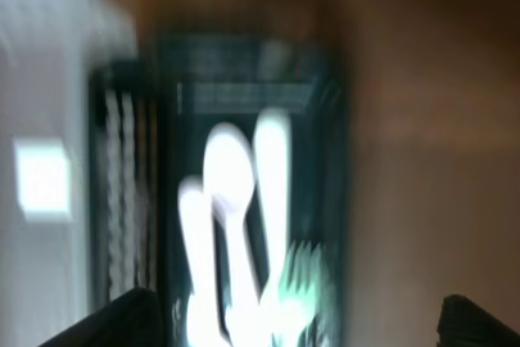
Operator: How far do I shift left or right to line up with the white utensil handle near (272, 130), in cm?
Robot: 1.7 centimeters to the left, approximately.
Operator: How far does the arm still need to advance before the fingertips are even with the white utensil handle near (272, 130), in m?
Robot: Roughly 0.190 meters.
